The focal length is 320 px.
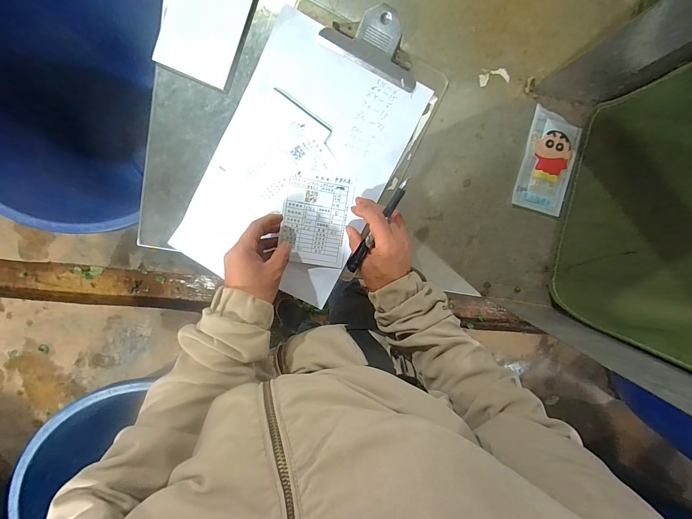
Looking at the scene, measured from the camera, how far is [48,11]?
73.1 cm

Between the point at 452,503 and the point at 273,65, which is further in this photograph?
the point at 273,65

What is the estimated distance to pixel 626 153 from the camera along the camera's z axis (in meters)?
0.475

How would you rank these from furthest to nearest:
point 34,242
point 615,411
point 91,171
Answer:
point 615,411, point 34,242, point 91,171

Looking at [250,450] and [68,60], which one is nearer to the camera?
[250,450]

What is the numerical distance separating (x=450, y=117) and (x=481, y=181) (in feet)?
0.330

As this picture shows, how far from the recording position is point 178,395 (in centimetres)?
31.9

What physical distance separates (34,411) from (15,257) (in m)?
0.593

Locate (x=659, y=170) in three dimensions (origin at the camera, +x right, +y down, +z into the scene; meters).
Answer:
(0.473, -0.134, 0.479)

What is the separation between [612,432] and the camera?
132.2 centimetres

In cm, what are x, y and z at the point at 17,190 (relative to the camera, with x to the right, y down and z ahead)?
(-84.1, -17.6, 81.2)

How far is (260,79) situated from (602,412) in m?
1.715

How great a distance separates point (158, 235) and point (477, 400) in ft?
1.467

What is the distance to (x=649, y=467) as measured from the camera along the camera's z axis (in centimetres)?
124.5

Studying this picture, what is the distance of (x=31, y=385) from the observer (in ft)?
3.950

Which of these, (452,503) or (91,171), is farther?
(91,171)

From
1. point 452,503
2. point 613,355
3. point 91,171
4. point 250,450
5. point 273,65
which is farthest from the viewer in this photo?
point 91,171

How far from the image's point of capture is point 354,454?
0.679ft

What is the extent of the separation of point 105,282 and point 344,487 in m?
1.398

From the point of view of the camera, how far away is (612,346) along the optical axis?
33.1cm

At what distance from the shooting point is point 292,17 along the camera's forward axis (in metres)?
0.406

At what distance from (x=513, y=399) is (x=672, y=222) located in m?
0.428

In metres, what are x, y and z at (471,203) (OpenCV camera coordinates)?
(0.183, -0.081, 0.460)
